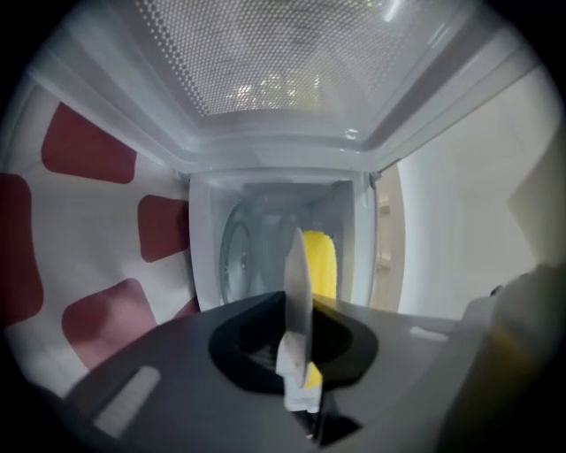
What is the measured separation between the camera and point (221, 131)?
84 millimetres

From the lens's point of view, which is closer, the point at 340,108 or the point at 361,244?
the point at 340,108

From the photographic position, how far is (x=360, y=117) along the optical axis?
7.3 cm

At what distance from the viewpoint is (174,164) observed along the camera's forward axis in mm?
103

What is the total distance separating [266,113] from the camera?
0.248 ft

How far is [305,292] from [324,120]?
0.123 metres

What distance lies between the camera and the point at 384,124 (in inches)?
2.79

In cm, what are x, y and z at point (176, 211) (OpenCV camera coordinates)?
(-12.9, -1.7, 13.3)

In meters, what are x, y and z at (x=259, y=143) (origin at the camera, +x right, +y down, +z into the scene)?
(-0.021, -0.070, 0.101)

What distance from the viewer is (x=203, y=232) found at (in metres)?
0.141

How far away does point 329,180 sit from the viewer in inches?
6.20

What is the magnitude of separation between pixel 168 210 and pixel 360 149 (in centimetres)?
20.5

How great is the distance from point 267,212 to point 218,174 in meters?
0.260

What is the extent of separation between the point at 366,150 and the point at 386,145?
0.060ft

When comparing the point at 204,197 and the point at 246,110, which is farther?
the point at 204,197

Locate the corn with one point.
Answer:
(321, 264)

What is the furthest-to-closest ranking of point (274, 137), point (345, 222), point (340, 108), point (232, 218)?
point (232, 218) > point (345, 222) > point (274, 137) > point (340, 108)

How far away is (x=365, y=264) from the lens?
0.507 ft

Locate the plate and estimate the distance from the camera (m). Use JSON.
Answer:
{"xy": [294, 293], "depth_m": 0.093}

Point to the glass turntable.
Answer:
[236, 266]
